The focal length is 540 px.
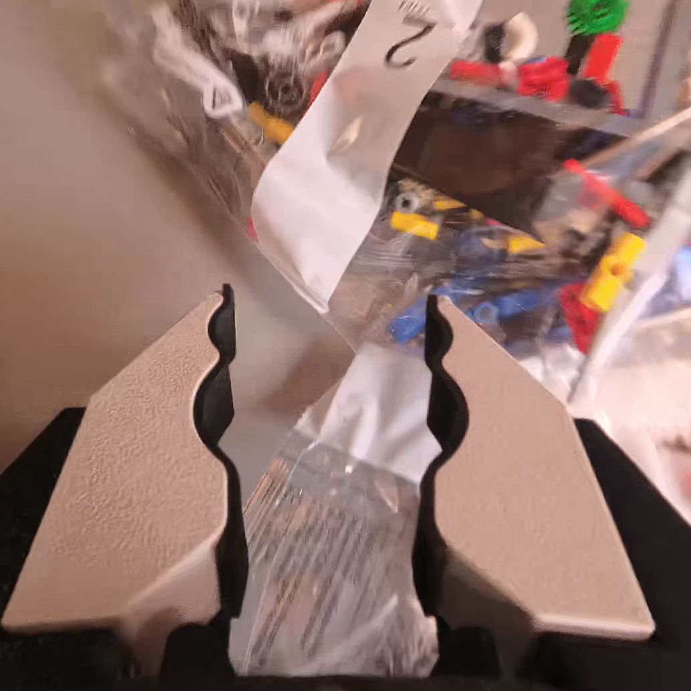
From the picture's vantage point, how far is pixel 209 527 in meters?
0.072

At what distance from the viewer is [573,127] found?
17.1 centimetres

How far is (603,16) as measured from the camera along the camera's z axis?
181 millimetres

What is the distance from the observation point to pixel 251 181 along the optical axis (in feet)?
0.673

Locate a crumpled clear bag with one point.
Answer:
(333,538)

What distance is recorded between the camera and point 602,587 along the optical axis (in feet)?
0.216

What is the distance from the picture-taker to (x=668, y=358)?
18.1 centimetres

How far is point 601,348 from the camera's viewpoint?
0.553 feet

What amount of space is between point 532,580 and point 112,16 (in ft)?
0.960

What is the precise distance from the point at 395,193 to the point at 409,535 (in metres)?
0.118

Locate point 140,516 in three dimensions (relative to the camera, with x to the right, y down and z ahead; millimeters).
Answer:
(-28, 23, 73)

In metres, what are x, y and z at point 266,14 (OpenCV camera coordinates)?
(-0.031, -0.128, 0.209)

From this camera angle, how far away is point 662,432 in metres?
0.169
